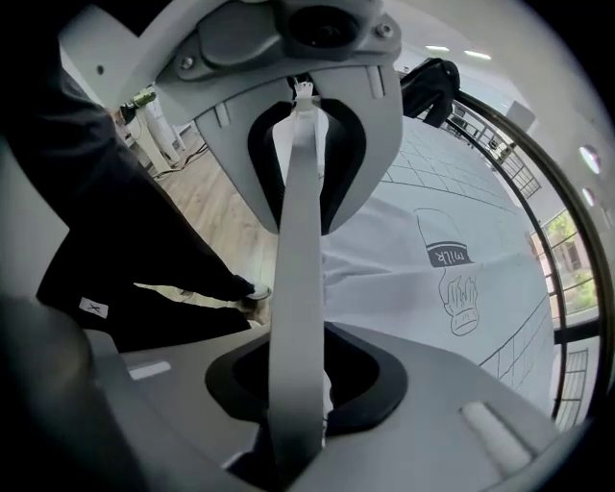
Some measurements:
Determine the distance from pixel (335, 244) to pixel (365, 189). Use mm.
73

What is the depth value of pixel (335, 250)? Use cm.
14.3

